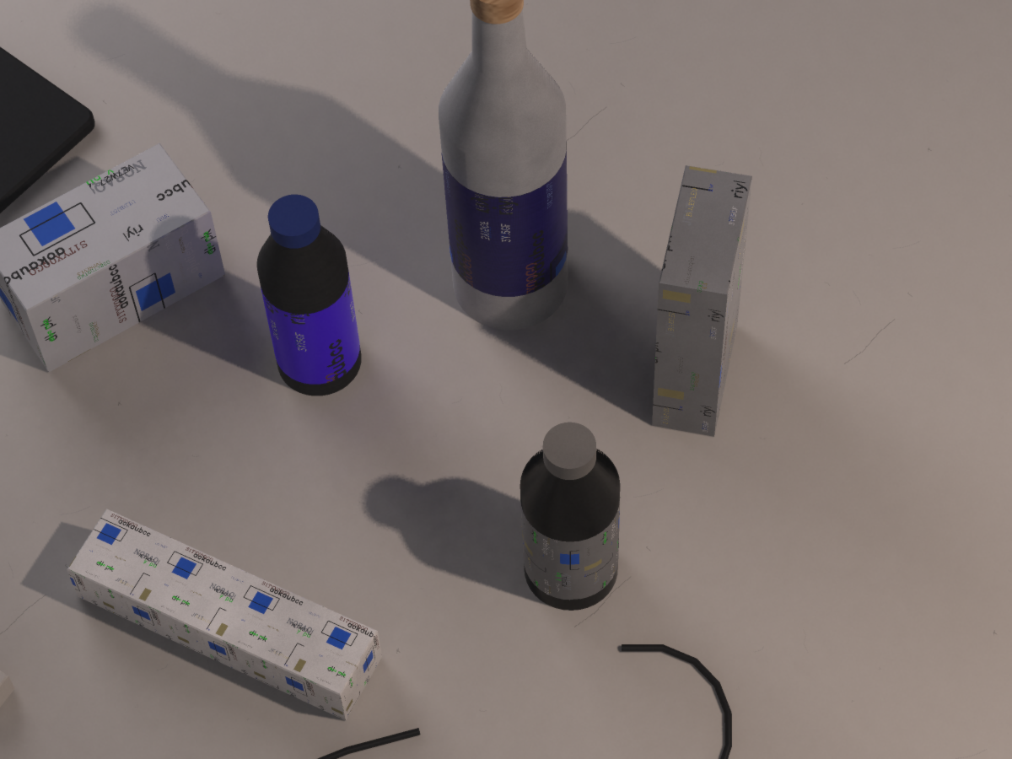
Q: From the viewpoint of this shot, is the box at column 700, row 299 under 0.7 m away?
A: No.
Q: is point column 224, row 577 closer than 0.7 m to the camera
A: No.
Q: depth of point column 701, row 378
(in meters) No need to be exact. Digits only.
A: 1.5
Q: Quick sanity check: the bottle at column 308, row 299 more than 0.9 m out from the camera?
A: Yes.
Q: Tell me the distance between the camera and point column 949, row 483. (in meters) No need to be exact. Digits only.
A: 1.5
Q: Estimate the distance from the camera to point column 533, row 268. (in meters) No need to be exact. Digits only.
A: 1.5
Q: Depth to point column 271, row 624, please. (in meters) No need to be exact. Digits only.
A: 1.4
